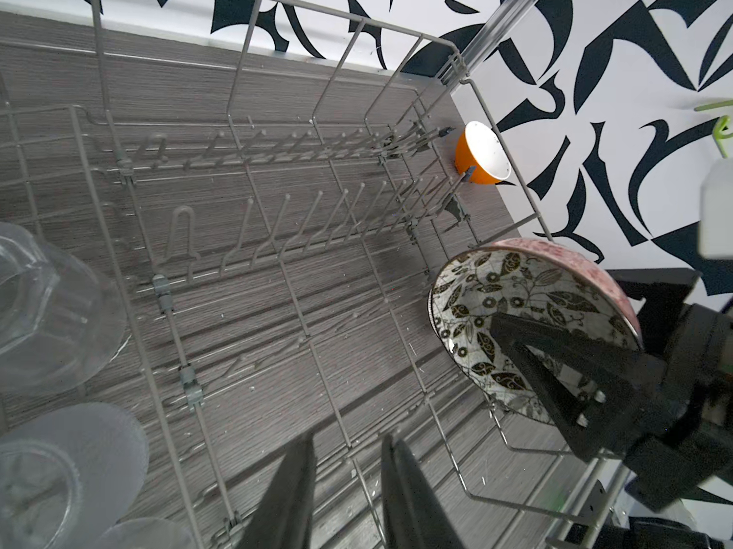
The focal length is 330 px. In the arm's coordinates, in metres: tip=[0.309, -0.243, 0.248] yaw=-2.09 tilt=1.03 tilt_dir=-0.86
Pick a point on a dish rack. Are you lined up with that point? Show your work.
Dish rack: pixel (162, 197)
Where the gripper would land if lowered vertically: (211, 458)
Offset right in the picture ≈ -0.084 m
Offset up in the picture ≈ 0.218 m
Picture right, in the arm's axes = (cos(yaw), sin(yaw)) = (cos(-2.09), sin(-2.09)) = (-0.496, -0.868)
Picture up, in the arm's axes = (-sin(yaw), cos(yaw)) = (0.868, -0.496)
Move = offset right × picture right + offset up × picture up = -0.084 × (-0.496, -0.868) + 0.218 × (0.868, -0.496) = (0.231, -0.035) m
Target = tip + move = (0.309, -0.243) + (0.231, -0.035) = (0.540, -0.278) m
Distance to move = √(0.231² + (-0.035)²) = 0.234 m
Lined up (within 0.02 m)? 0.234 ≥ 0.02, so no
